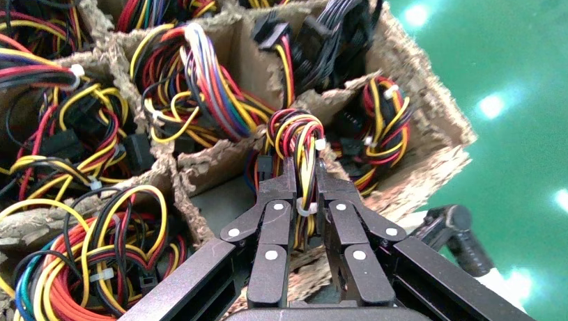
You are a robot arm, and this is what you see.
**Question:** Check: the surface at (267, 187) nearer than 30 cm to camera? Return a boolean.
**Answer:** True

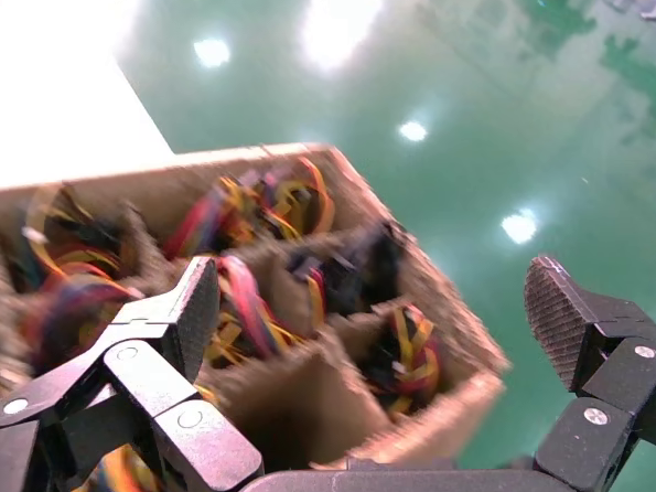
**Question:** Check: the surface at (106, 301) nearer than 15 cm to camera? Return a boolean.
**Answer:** False

